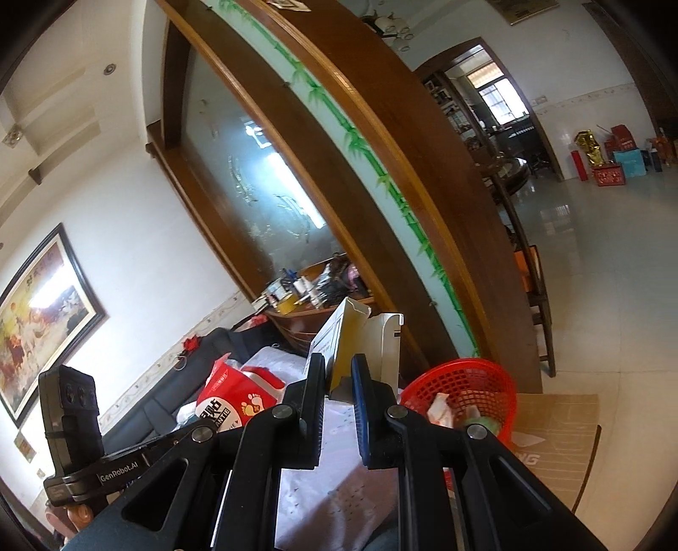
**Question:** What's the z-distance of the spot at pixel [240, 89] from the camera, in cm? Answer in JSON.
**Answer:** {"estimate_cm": 49.1}

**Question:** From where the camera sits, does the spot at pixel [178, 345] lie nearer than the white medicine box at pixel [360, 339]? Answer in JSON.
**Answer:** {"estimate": false}

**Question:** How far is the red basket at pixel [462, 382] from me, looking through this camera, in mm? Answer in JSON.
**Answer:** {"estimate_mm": 394}

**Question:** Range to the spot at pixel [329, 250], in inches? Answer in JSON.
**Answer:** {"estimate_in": 38.8}

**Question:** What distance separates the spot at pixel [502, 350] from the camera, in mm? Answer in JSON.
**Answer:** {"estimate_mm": 511}

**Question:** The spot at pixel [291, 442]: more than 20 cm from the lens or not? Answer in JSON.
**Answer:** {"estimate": false}

